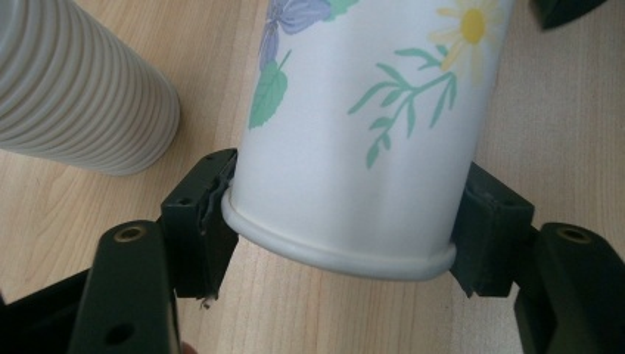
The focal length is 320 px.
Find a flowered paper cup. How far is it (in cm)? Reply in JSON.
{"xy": [378, 68], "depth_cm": 5.8}
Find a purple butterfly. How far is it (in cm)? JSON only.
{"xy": [302, 16], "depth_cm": 6.2}
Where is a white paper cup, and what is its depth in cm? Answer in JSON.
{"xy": [90, 108], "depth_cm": 14.2}
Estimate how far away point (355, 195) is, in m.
0.063
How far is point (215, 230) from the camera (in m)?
0.080
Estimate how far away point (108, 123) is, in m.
0.153
